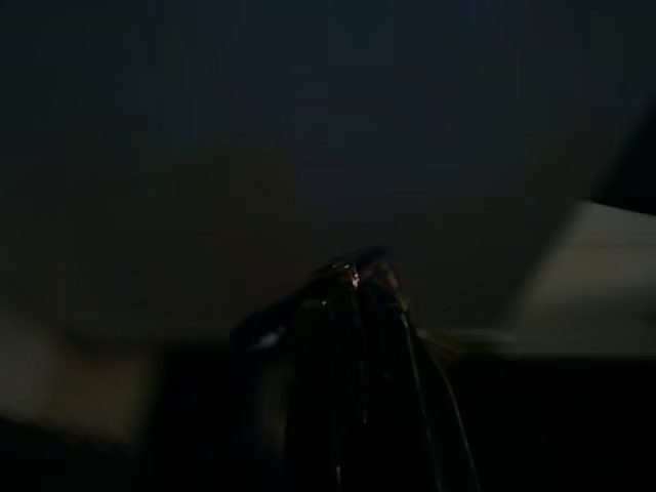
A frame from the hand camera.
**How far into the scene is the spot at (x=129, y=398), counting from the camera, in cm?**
The spot at (x=129, y=398) sits 87.5 cm from the camera.

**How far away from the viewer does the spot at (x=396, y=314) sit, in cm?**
The camera is separated from the spot at (x=396, y=314) by 8.6 cm.

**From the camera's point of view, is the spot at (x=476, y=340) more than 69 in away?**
No.

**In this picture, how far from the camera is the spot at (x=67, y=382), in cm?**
Along the camera's viewing axis, the spot at (x=67, y=382) is 85.5 cm out.

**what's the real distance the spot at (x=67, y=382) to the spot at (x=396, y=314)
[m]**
distance from the spot at (x=67, y=382) to the spot at (x=396, y=314) is roughly 0.989 m

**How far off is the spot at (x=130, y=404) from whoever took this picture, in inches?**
The spot at (x=130, y=404) lies at roughly 34.2 in from the camera.

